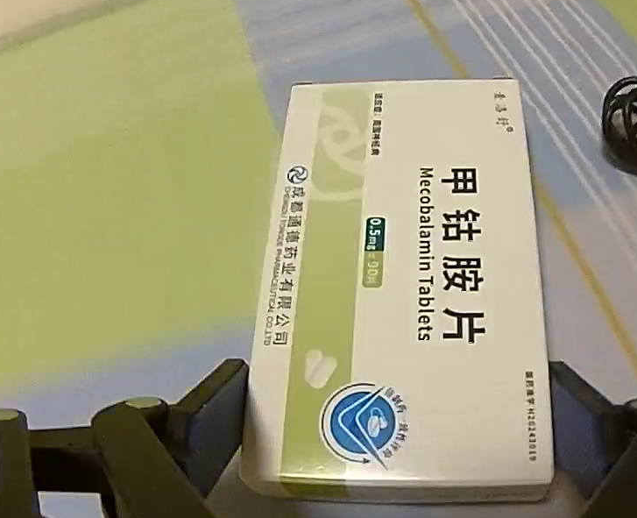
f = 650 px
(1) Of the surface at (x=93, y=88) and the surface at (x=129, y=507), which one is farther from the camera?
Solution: That's the surface at (x=93, y=88).
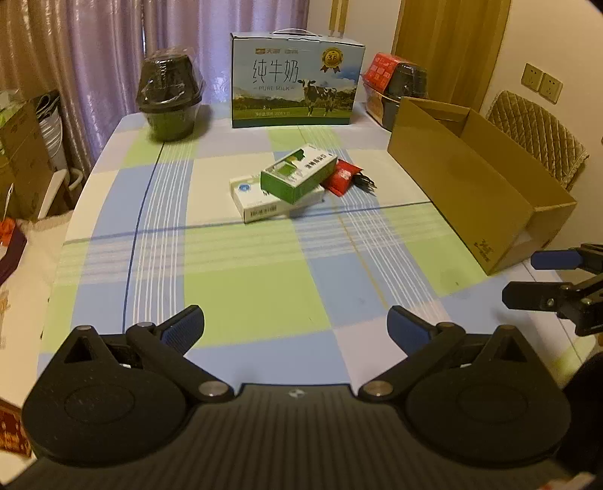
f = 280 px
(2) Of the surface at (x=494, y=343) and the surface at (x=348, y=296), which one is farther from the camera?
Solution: That's the surface at (x=348, y=296).
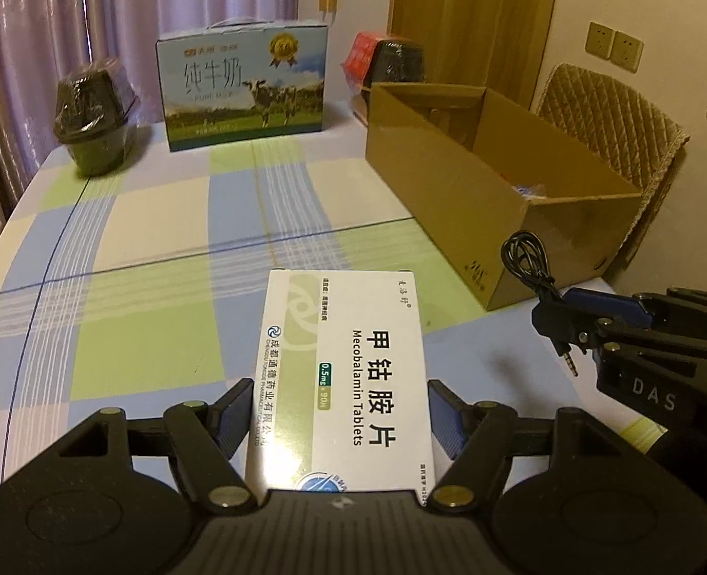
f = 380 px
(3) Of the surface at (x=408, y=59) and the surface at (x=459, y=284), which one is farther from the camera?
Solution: That's the surface at (x=408, y=59).
